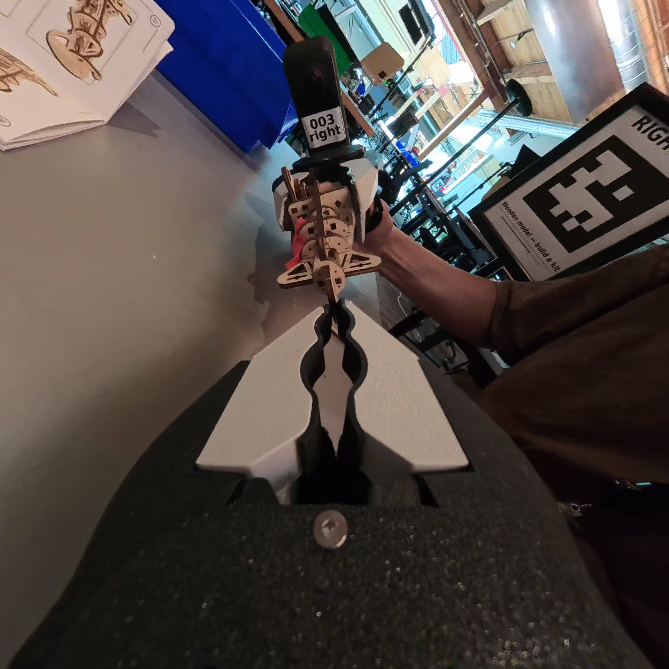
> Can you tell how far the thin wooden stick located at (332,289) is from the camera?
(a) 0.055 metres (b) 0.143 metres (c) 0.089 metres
(b) 0.143 metres
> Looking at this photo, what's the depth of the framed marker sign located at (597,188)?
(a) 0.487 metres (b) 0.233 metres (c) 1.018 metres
(a) 0.487 metres
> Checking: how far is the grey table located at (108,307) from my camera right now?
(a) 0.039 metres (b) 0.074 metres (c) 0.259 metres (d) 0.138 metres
(d) 0.138 metres
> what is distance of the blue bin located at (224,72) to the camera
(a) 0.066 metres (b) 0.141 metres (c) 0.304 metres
(c) 0.304 metres
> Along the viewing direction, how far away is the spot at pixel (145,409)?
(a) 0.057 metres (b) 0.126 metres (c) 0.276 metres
(b) 0.126 metres
